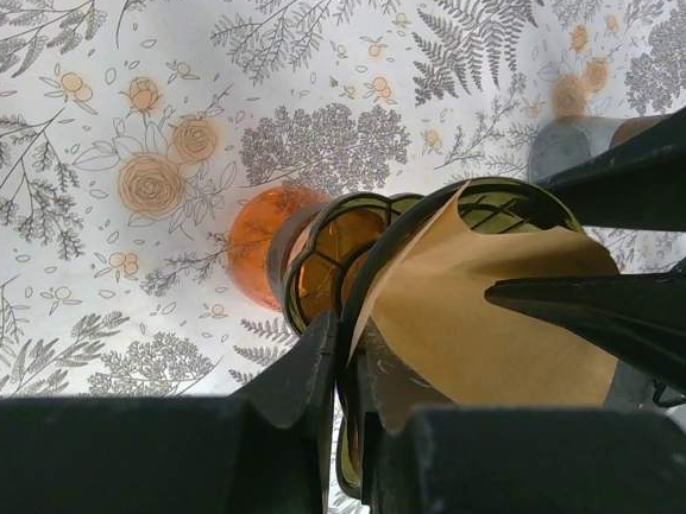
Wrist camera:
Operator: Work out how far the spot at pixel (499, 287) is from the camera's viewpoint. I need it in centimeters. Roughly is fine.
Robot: 16 centimeters
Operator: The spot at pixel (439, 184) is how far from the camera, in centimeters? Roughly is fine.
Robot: 38 centimeters
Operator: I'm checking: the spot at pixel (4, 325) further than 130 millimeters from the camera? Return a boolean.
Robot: true
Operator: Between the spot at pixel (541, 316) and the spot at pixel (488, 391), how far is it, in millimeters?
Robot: 32 millimeters
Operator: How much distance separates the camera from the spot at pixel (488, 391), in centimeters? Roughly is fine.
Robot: 16 centimeters
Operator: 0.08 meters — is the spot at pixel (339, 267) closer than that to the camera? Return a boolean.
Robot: false
